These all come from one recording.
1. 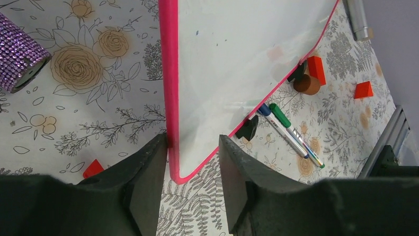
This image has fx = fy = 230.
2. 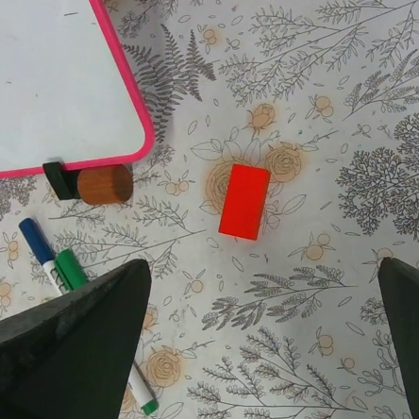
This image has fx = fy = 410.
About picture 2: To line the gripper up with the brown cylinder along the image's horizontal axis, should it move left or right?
left
